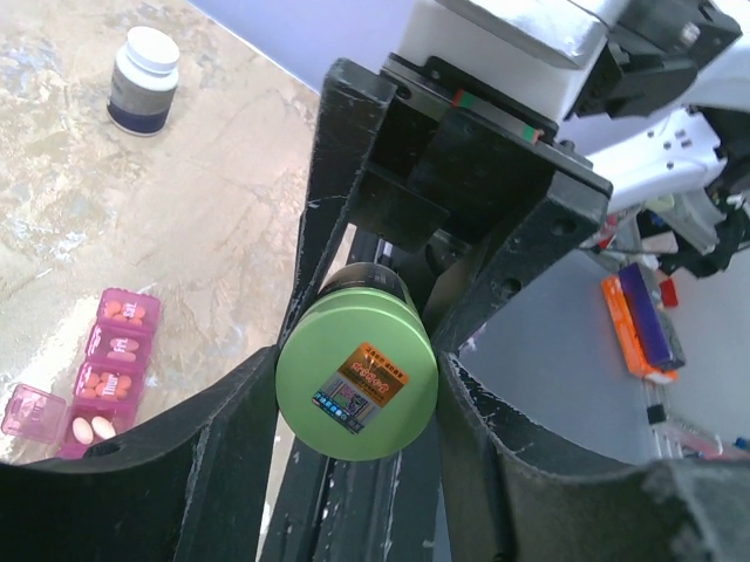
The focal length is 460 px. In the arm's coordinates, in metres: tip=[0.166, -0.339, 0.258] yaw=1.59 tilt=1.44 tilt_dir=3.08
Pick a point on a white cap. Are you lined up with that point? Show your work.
White cap: at (152, 47)
Spot straight below the gripper: (357, 360)
Gap right in the image ≈ -0.117 m
Gap up in the image ≈ 0.312 m
Image right, in the arm's axes = (cos(yaw), sin(yaw)) = (cos(1.59), sin(1.59)) = (-0.019, 1.000)
Image up, in the arm's axes = (-sin(yaw), cos(yaw)) = (-1.000, -0.019)
Move = gap right * image right + gap up * image up = -0.117 * (-0.019, 1.000) + 0.312 * (-1.000, -0.019) = (-0.310, -0.123) m
Target = tip + move = (0.166, -0.339) + (-0.310, -0.123) = (-0.144, -0.462) m
Distance to move = sqrt((-0.310)^2 + (-0.123)^2) = 0.334 m
Lined up (within 0.02 m)? 0.334 >= 0.02, so no
